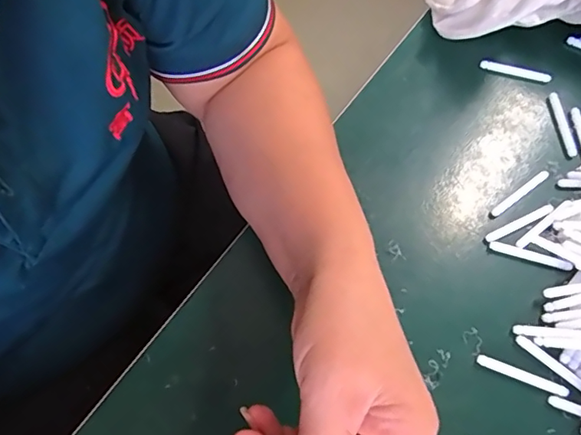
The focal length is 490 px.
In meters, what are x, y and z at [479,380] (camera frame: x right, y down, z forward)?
(0.124, 0.107, 0.318)

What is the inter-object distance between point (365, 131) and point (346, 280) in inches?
7.28

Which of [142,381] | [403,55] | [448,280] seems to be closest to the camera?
[142,381]

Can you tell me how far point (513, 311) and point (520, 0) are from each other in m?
0.226

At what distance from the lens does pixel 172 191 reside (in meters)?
0.461

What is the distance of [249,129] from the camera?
319mm

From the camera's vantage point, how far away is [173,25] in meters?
0.274

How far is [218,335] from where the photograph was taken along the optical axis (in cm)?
32.1

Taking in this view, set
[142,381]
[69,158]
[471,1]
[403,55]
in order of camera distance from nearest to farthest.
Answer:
[69,158]
[142,381]
[471,1]
[403,55]

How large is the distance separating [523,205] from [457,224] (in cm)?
5.5

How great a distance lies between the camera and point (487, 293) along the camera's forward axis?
34.2cm

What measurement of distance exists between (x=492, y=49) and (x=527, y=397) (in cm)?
28.5

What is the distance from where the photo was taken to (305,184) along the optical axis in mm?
281

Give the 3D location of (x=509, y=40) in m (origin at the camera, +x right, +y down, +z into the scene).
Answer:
(0.193, -0.156, 0.429)

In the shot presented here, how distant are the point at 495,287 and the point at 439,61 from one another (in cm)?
20.2

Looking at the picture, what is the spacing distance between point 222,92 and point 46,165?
0.150 meters

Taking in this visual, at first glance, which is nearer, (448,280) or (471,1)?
(448,280)

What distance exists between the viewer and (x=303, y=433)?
0.208 meters

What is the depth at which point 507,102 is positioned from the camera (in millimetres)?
403

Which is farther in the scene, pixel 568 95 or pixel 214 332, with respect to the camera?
pixel 568 95

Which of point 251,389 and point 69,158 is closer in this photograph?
point 69,158

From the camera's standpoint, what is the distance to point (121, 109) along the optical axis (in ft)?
0.825

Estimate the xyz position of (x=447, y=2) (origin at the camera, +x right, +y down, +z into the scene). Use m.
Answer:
(0.134, -0.183, 0.415)
